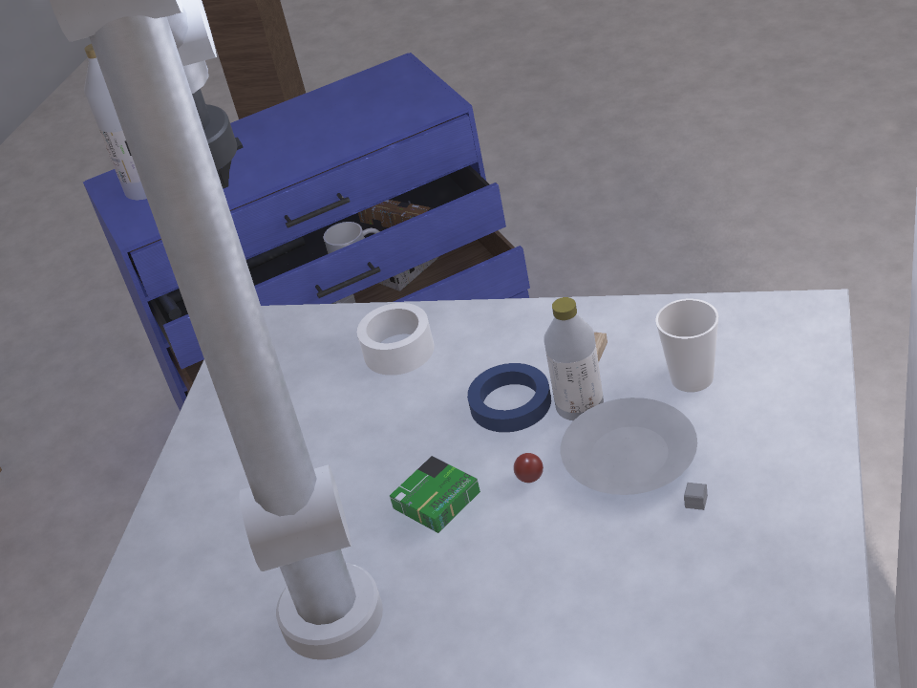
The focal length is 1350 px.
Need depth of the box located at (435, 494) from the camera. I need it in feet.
~5.5 feet

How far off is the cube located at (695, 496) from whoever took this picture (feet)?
~5.2 feet

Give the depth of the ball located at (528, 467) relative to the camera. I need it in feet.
~5.5 feet

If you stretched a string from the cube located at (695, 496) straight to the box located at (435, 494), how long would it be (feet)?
~1.0 feet

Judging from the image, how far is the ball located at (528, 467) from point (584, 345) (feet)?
~0.6 feet

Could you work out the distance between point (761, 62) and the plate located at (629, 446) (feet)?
~7.8 feet

